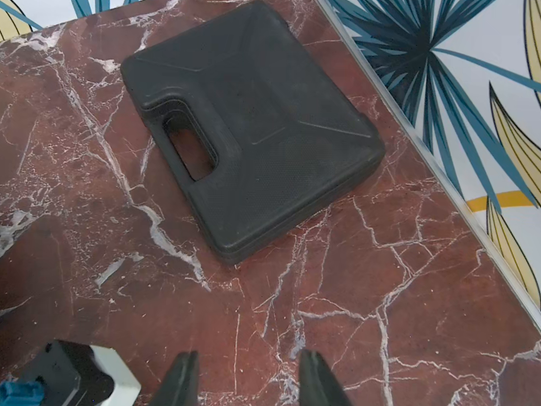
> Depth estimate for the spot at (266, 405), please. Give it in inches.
Roughly 11.5 in
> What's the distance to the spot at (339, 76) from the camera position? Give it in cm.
Roughly 41.9 cm
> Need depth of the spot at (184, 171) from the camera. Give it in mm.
Roughly 312 mm
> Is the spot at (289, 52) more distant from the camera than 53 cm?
Nope
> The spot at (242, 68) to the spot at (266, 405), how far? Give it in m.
Roughly 0.298 m
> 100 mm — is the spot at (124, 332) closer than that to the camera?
Nope
